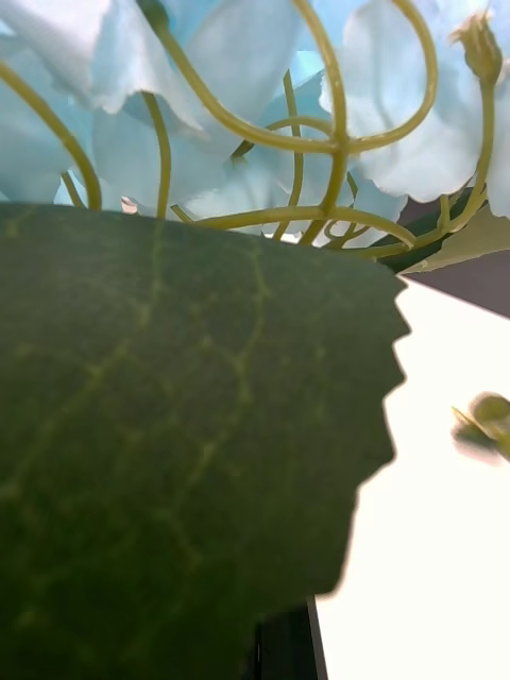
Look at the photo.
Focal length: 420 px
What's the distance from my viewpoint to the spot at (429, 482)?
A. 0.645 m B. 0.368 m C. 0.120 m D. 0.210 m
B.

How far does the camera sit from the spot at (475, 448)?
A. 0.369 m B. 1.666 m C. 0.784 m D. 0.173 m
A.

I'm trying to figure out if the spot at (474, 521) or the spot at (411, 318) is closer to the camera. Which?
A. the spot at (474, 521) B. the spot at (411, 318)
A.

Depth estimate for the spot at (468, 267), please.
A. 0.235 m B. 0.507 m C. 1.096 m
B.

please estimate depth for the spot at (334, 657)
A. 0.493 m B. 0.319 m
B.

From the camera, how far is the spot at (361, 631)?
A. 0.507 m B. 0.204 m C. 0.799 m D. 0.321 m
D.

